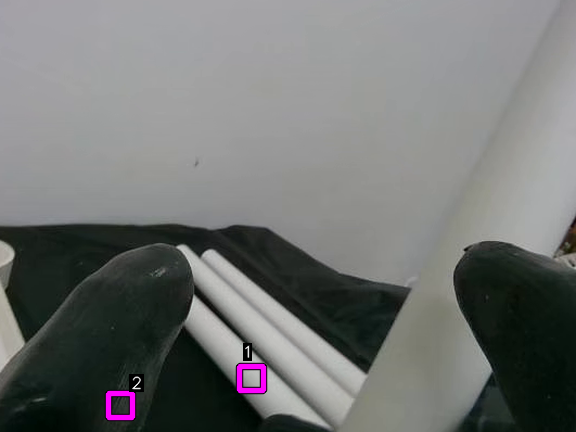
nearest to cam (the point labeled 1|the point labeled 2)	point labeled 2
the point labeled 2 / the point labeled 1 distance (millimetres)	335
